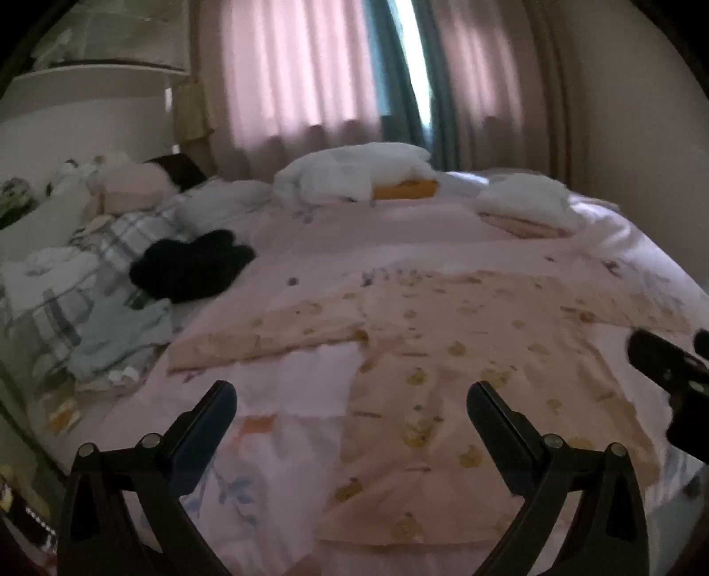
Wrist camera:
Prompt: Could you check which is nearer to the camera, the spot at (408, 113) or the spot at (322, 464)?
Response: It looks like the spot at (322, 464) is nearer.

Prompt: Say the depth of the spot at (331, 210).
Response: I'd estimate 70.7 centimetres.

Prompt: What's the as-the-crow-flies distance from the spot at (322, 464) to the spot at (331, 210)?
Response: Roughly 63.2 centimetres in a straight line.

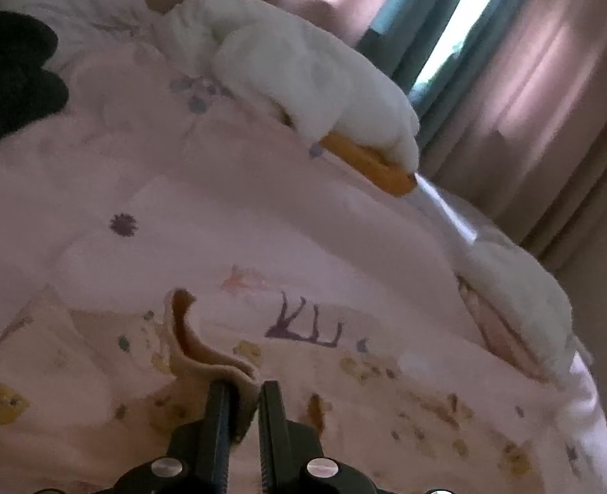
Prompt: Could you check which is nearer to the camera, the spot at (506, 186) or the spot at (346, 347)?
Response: It looks like the spot at (346, 347) is nearer.

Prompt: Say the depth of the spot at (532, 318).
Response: I'd estimate 56.1 centimetres.

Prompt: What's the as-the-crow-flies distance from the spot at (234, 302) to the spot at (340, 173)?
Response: Roughly 35.1 centimetres in a straight line.

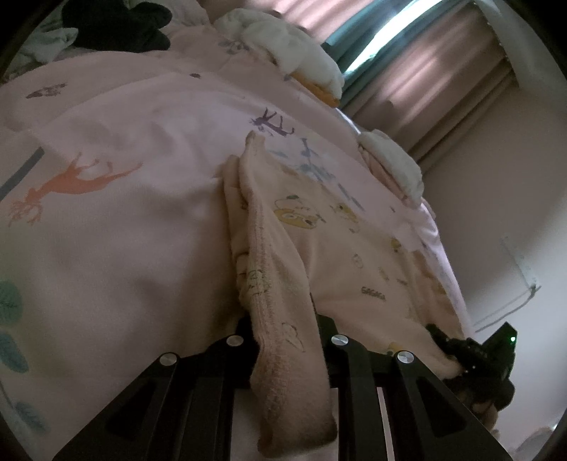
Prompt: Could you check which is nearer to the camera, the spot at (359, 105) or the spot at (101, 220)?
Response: It looks like the spot at (101, 220) is nearer.

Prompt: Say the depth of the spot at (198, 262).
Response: I'd estimate 10.4 centimetres.

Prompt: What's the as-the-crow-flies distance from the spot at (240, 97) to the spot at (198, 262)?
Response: Roughly 37.0 centimetres in a straight line.

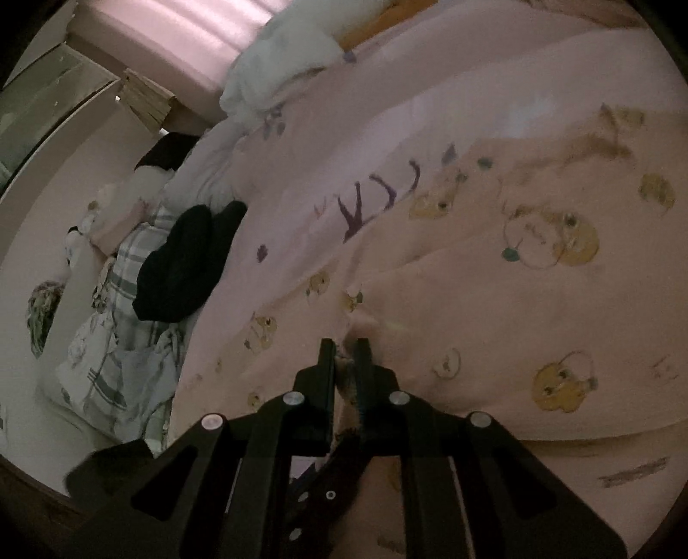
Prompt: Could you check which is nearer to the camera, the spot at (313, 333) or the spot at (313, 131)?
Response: It looks like the spot at (313, 333) is nearer.

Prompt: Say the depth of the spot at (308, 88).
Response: I'd estimate 38.0 centimetres.

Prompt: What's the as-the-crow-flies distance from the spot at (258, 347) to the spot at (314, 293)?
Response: Roughly 7.8 centimetres in a straight line.

